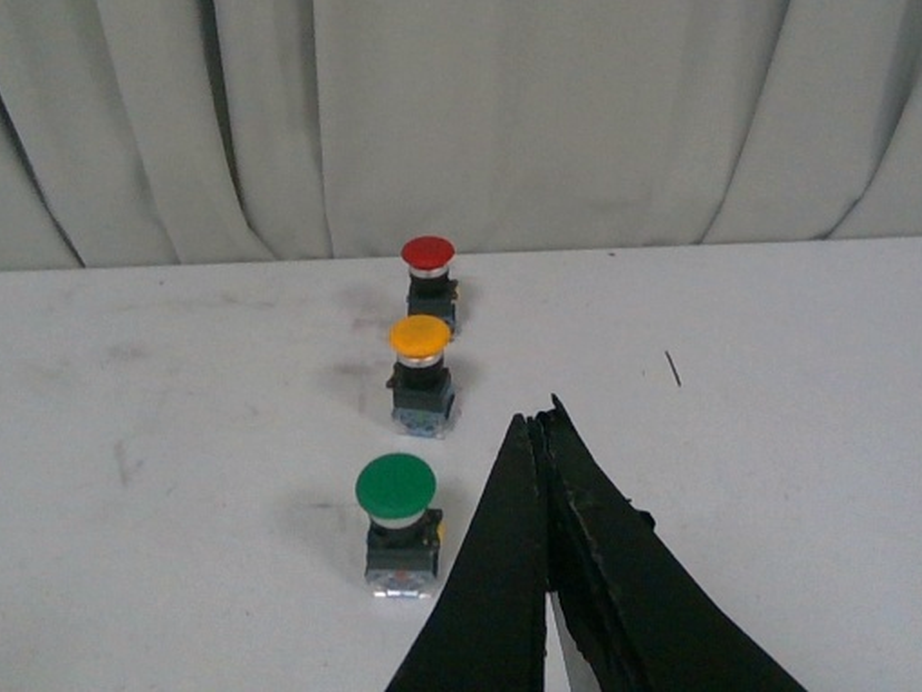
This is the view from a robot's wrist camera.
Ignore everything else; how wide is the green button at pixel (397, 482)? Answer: Approx. 0.037 m.
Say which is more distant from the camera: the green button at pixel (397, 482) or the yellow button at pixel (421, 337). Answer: The yellow button.
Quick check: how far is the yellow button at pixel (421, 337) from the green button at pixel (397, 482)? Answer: Approx. 0.110 m.
